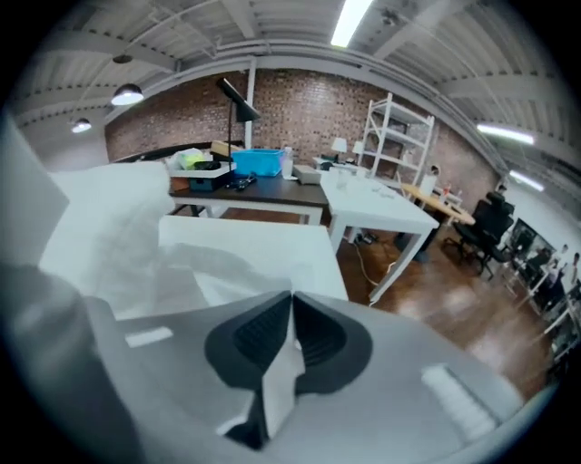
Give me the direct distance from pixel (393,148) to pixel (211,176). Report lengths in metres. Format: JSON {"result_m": 3.183}
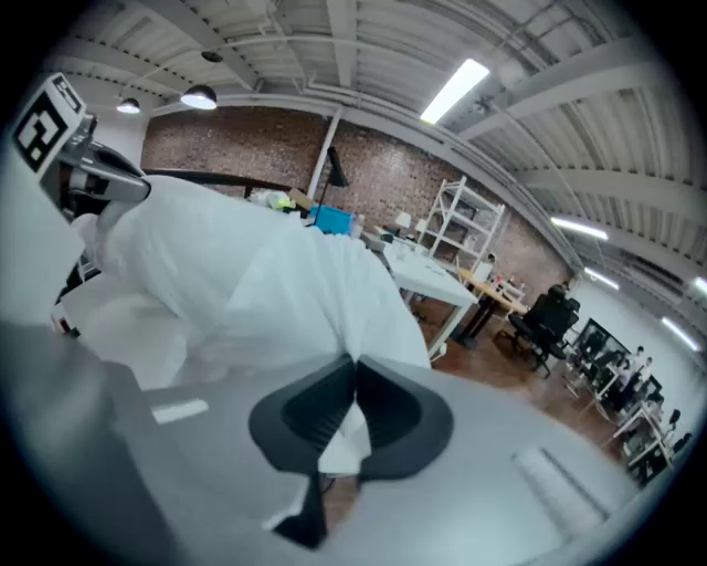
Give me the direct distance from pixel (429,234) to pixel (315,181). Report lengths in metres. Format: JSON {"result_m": 2.249}
